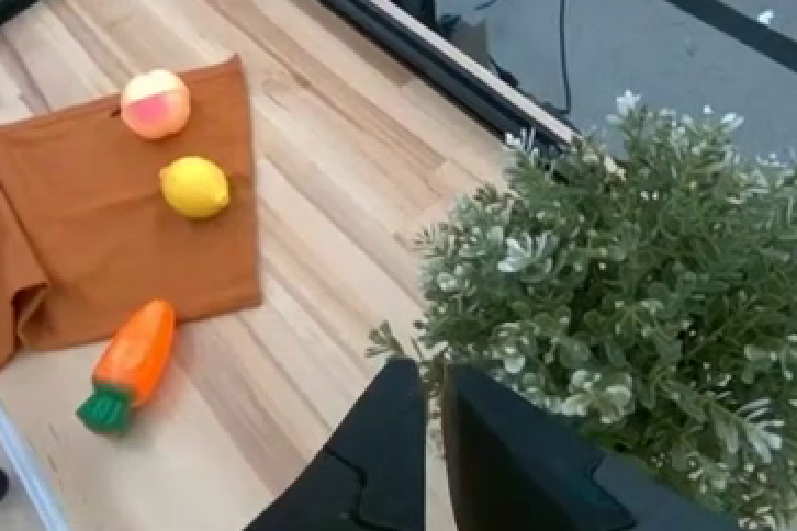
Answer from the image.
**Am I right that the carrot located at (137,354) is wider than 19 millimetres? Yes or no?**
Yes.

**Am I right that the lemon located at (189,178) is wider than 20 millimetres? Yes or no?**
Yes.

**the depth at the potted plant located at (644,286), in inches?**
9.5 inches.

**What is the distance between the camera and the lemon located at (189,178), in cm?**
50.1 centimetres.

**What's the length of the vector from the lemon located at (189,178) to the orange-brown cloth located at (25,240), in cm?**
12.8 centimetres.

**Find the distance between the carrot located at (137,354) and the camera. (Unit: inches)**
17.7 inches.

